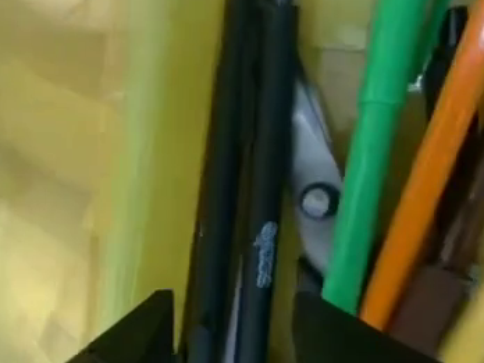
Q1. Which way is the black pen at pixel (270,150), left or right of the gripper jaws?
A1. Right

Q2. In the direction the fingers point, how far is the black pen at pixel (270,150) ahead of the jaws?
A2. 0.030 m

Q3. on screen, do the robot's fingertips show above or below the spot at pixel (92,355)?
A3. Above

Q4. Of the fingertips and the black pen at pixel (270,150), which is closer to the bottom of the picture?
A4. The fingertips

